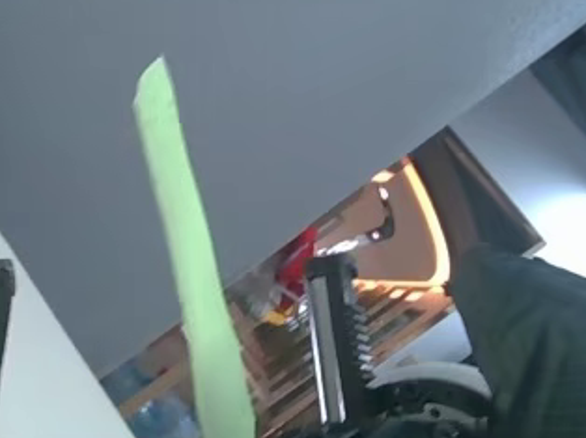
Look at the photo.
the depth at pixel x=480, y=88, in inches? 39.6
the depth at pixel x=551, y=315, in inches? 3.3
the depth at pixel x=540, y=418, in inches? 3.3
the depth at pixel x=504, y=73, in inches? 39.8
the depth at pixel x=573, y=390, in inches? 3.1
